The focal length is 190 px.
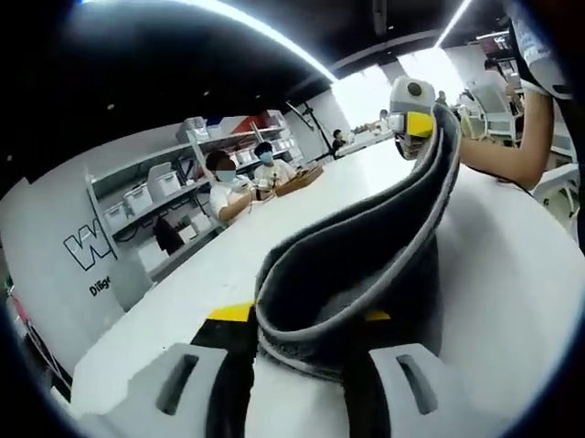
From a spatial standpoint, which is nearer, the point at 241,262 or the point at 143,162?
the point at 241,262

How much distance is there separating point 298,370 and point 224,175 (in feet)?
6.135

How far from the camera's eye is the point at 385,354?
2.13 inches

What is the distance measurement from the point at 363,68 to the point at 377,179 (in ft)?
18.591

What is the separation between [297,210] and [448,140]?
0.611 meters

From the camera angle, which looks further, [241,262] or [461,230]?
[241,262]

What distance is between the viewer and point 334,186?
0.790m

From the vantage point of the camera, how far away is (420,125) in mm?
153

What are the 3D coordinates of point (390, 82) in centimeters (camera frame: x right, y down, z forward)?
(265.8, -382.5, 392.8)

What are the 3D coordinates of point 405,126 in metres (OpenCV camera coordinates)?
(0.131, -0.110, 0.184)

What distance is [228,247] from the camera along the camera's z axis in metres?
0.697

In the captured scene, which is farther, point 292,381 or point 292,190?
point 292,190

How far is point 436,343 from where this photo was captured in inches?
3.69

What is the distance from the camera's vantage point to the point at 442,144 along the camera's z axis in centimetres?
11.5

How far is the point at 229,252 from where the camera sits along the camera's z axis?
0.627m

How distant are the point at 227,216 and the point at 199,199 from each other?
5.337 ft

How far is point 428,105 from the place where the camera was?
20.6 cm
